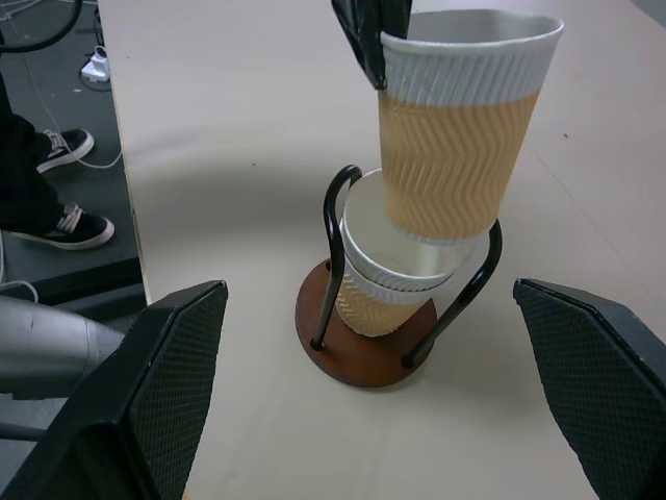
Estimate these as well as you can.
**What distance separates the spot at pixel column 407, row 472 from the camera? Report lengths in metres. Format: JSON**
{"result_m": 0.256}

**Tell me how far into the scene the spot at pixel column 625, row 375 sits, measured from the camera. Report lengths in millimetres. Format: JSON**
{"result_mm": 66}

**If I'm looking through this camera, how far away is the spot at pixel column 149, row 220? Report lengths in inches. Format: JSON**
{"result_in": 13.1}

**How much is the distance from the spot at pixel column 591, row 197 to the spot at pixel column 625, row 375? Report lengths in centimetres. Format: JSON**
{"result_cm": 41.3}

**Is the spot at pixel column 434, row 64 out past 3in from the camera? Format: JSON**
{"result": true}

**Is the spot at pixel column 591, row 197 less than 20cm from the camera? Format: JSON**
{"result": false}

